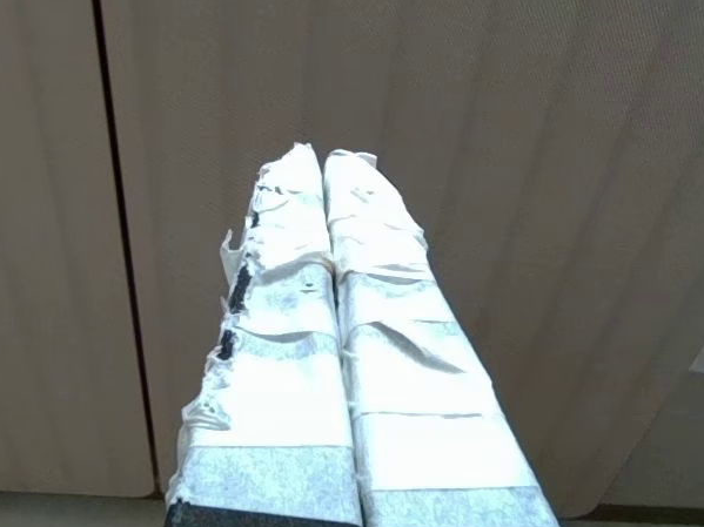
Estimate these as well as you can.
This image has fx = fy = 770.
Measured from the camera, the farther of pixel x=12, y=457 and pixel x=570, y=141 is pixel x=12, y=457.
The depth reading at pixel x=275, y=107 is 418 millimeters.
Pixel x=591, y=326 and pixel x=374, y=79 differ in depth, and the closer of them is pixel x=374, y=79.
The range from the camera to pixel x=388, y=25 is 389 millimeters.
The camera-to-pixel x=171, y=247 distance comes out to 489 millimeters.
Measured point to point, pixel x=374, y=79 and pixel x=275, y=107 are 56 millimeters apart.
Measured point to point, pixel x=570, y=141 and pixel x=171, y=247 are 251 millimeters apart.
